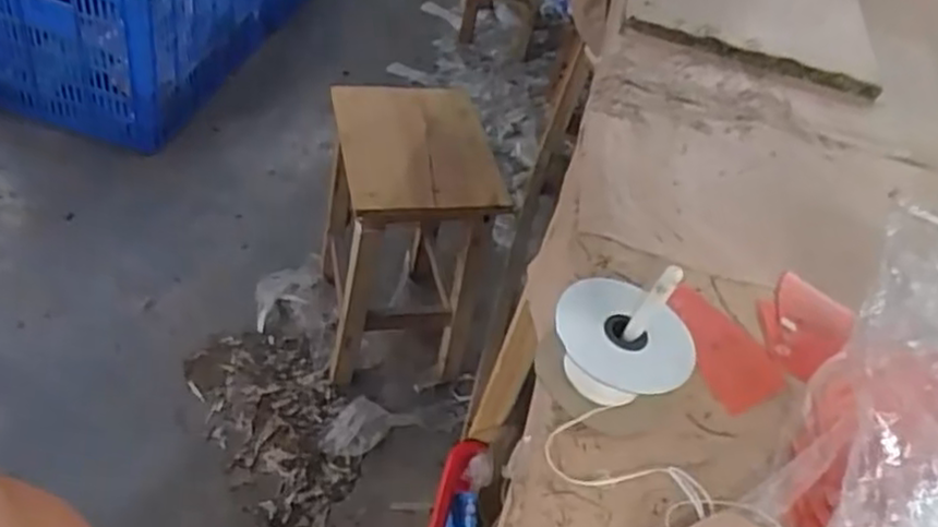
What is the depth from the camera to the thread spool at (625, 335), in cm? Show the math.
Edge pixels: (562, 362), (693, 341)
Physical size parallel to the image plane ~ 8.6 cm
Size in the image = sqrt((693 - 562)**2 + (362 - 341)**2) = 133 px
Focal length ~ 770 px
Distance from the camera = focal length * physical size / size in the image = 770 * 8.6 / 133 = 49.8 cm
